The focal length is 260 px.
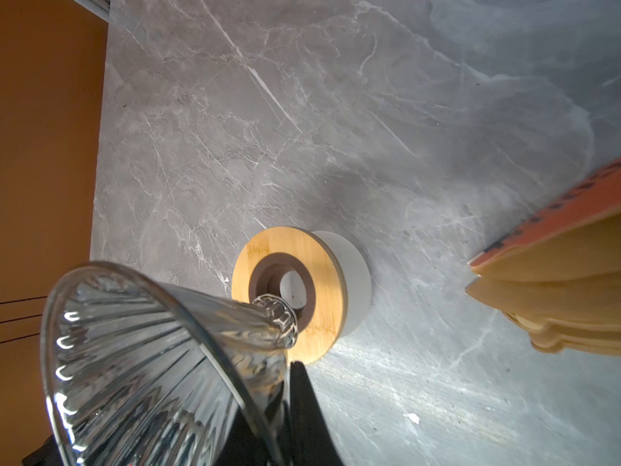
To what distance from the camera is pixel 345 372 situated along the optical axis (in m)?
0.282

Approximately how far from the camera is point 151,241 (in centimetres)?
42.5

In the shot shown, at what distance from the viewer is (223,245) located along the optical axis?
0.356 meters

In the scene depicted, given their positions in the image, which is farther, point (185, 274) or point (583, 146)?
point (185, 274)

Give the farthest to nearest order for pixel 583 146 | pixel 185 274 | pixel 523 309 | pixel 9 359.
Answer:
pixel 9 359
pixel 185 274
pixel 583 146
pixel 523 309

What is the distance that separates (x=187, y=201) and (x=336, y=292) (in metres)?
0.306

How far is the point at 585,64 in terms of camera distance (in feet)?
0.694

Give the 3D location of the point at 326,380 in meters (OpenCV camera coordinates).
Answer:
(0.016, 0.149, 0.290)

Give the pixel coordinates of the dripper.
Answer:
(144, 354)

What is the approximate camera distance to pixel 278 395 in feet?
0.258

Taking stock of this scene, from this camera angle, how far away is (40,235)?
18.73 inches

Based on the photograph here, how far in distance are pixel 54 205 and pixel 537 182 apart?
75.4 cm

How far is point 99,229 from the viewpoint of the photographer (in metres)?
0.499

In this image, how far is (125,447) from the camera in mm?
111

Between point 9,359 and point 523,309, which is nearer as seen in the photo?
point 523,309

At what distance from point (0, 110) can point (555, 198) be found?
0.787 meters

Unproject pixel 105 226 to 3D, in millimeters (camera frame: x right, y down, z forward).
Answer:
(-419, -11, 490)

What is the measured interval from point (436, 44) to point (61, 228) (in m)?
0.710
